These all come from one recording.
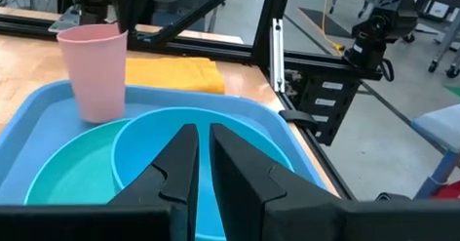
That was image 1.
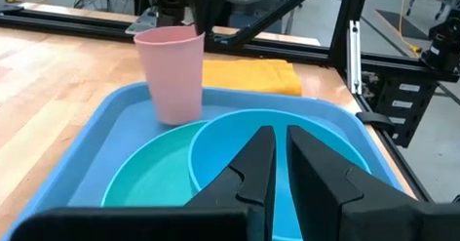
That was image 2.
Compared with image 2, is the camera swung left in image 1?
No

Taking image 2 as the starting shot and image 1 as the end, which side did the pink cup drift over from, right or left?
Right

